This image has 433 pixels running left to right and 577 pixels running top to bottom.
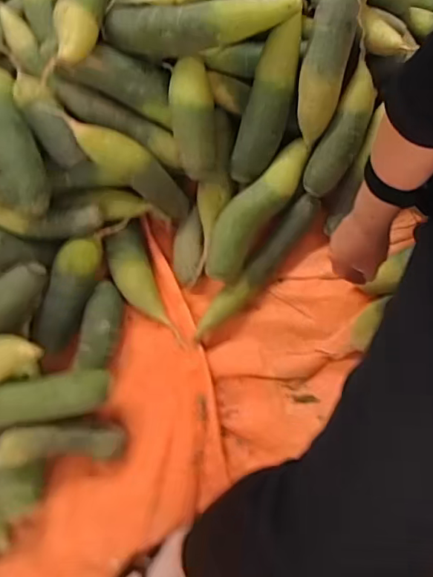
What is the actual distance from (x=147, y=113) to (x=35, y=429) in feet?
1.434

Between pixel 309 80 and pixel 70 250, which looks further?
pixel 70 250

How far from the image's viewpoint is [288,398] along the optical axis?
0.767 metres

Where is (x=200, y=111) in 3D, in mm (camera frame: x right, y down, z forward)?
(-23, -260, 720)

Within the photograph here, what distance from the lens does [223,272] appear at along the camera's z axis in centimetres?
75.7

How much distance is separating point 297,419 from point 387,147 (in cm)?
44.3

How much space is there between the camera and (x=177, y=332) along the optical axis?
80.5cm

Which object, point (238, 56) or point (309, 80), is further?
point (238, 56)

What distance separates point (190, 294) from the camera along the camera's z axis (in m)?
0.831

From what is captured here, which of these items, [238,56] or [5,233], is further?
[5,233]

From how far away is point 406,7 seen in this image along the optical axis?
78.5 cm

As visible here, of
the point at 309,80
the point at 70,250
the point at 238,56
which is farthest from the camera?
the point at 70,250

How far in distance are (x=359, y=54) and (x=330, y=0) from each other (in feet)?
0.311

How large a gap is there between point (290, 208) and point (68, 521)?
49.2 centimetres

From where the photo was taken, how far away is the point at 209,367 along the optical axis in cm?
79.5

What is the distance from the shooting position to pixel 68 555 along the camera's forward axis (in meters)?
0.799

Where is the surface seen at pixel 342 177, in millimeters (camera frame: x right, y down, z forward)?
(188, -166, 721)

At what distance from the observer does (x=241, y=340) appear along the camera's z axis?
799mm

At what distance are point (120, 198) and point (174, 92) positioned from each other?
18.9 centimetres

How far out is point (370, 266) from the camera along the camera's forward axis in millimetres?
558

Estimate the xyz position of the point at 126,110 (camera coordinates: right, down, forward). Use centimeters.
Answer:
(-13.0, -27.2, 76.0)

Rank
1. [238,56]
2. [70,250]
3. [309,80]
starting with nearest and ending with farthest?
[309,80] → [238,56] → [70,250]
